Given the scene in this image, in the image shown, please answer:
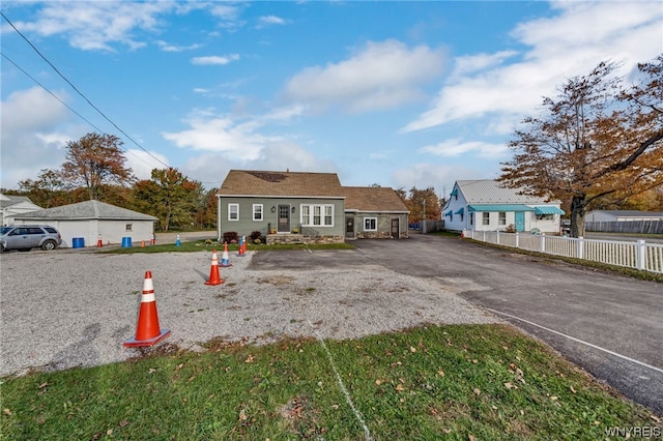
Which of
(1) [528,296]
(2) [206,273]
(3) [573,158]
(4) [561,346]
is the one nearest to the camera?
(4) [561,346]

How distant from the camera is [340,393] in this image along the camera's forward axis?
2596mm

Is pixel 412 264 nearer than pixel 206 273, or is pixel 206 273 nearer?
pixel 206 273

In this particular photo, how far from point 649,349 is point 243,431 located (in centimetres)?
503

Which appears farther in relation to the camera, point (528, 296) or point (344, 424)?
point (528, 296)

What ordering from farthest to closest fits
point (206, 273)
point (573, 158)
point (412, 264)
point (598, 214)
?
point (598, 214)
point (573, 158)
point (412, 264)
point (206, 273)

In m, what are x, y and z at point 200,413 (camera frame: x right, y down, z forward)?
(-1.13, 1.66, 2.33)

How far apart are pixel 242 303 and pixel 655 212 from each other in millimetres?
67036

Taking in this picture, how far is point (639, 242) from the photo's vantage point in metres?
8.46

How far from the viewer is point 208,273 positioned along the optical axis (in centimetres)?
834

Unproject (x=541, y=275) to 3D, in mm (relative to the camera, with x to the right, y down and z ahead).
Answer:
(6513, 1721, 8406)

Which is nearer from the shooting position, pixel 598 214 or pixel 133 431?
pixel 133 431

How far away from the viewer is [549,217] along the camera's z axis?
86.9ft

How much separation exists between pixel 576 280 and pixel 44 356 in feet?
37.5

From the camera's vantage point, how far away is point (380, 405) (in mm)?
2445

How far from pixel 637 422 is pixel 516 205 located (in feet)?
94.5

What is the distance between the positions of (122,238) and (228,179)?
849 centimetres

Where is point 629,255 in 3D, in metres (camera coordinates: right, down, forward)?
(9.82, 1.14, 8.93)

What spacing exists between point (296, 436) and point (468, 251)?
1511cm

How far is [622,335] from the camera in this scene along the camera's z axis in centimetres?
395

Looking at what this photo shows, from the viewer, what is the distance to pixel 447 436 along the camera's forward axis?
2.08m

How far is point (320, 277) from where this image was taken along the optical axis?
25.9 ft

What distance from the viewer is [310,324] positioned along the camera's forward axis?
170 inches
